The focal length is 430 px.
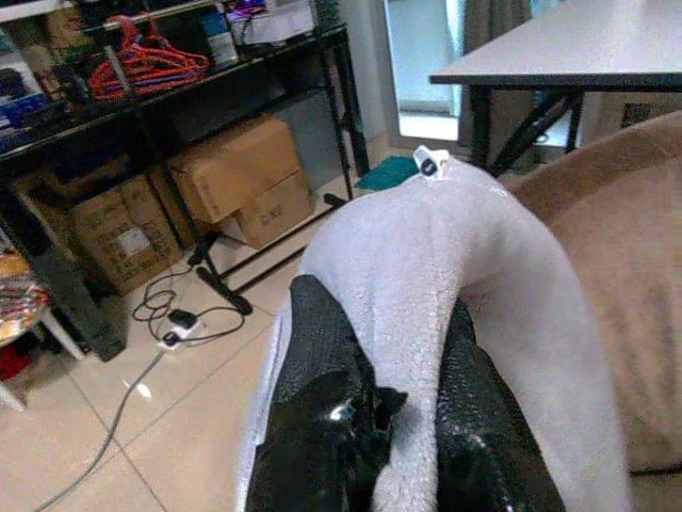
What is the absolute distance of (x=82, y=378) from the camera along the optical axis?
1.318 metres

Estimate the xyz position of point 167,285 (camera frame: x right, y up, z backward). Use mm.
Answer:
(-647, -127, -1615)

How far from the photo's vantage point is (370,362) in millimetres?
63

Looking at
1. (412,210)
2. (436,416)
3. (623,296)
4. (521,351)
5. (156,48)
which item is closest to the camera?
(436,416)

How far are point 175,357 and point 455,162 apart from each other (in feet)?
4.433

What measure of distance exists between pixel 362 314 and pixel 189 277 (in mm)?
1660

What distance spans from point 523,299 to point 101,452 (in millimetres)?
1276

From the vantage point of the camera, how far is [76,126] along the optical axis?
1133 millimetres

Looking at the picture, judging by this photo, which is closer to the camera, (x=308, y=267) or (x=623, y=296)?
(x=308, y=267)

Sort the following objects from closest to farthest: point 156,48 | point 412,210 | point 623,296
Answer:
point 412,210 → point 623,296 → point 156,48

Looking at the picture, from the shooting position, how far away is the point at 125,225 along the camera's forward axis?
1.556 meters

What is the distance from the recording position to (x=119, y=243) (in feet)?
5.113

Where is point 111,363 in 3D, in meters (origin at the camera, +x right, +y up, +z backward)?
(-0.713, -0.347, -1.343)

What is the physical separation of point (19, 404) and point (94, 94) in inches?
35.95

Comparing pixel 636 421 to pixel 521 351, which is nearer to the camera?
pixel 521 351

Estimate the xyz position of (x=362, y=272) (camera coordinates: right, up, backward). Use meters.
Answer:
(0.004, -0.004, -0.074)

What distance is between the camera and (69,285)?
1.240 metres

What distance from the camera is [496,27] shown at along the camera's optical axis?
4.620ft

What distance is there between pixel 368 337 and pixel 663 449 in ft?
1.681

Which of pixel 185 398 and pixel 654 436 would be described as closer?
pixel 654 436

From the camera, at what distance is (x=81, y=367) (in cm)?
135.9

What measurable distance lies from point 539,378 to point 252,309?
1.333 metres

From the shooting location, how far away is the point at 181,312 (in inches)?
53.50
